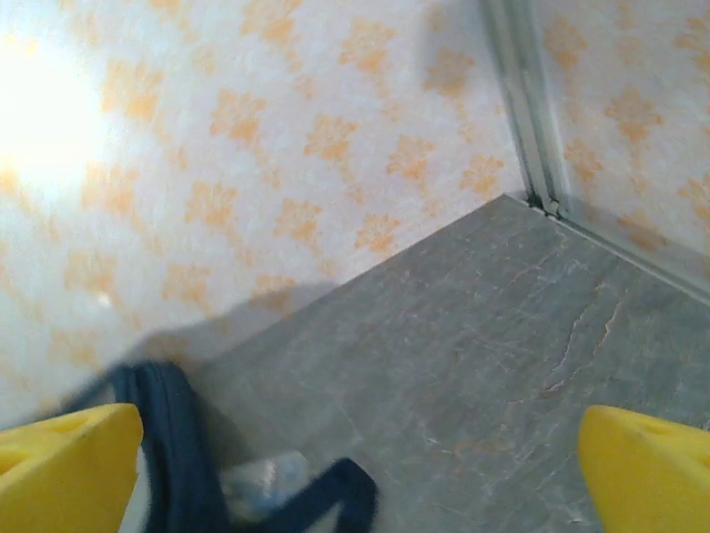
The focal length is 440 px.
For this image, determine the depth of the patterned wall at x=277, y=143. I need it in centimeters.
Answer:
Roughly 44.5 centimeters.
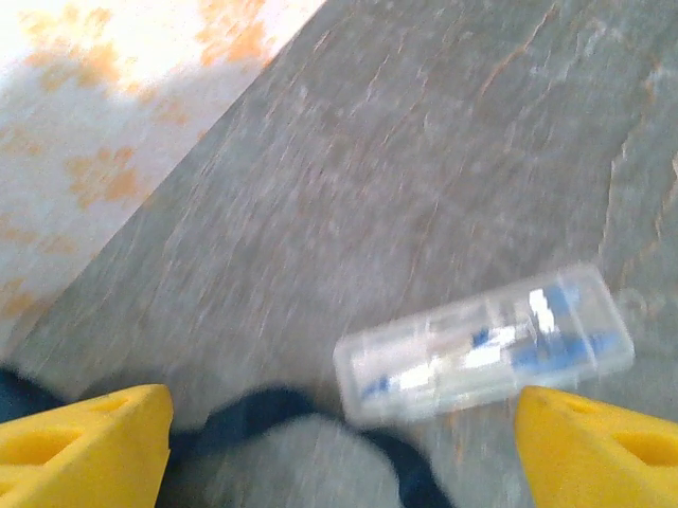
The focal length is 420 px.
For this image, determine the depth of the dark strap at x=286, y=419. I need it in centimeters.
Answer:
Roughly 22.4 centimeters.
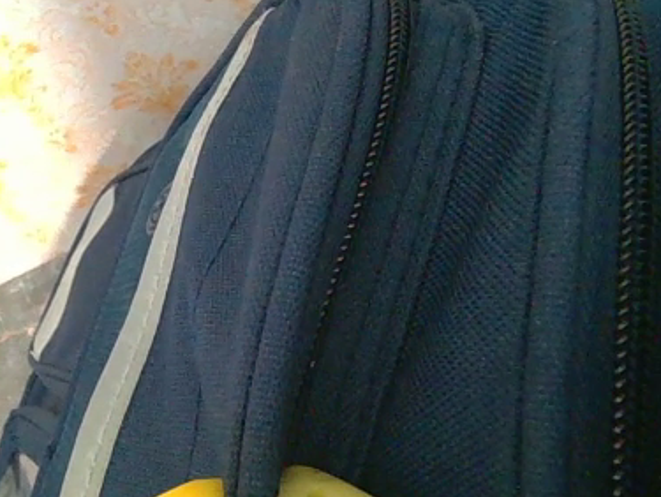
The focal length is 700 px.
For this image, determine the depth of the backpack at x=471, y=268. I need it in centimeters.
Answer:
Roughly 9.3 centimeters.
